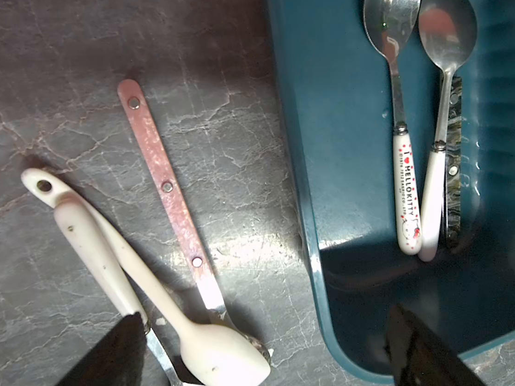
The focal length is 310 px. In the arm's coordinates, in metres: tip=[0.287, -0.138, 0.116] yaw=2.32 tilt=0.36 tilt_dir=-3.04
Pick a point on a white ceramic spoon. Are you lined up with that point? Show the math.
White ceramic spoon: pixel (220, 356)
Where the gripper would land: (231, 205)
Offset right in the image ≈ -0.011 m
Offset up in the image ≈ -0.078 m
Image right, in the arm's axes = (cos(yaw), sin(yaw)) = (cos(2.32), sin(2.32)) = (-0.681, 0.732)
Image up, in the arm's axes = (-sin(yaw), cos(yaw)) = (-0.732, -0.681)
Move = offset right × image right + offset up × image up = -0.011 × (-0.681, 0.732) + (-0.078) × (-0.732, -0.681) = (0.065, 0.045) m
Target = tip + move = (0.287, -0.138) + (0.065, 0.045) = (0.352, -0.093) m
Distance to move = √(0.065² + 0.045²) = 0.079 m
Lined up (within 0.02 m)? 0.079 ≥ 0.02, so no
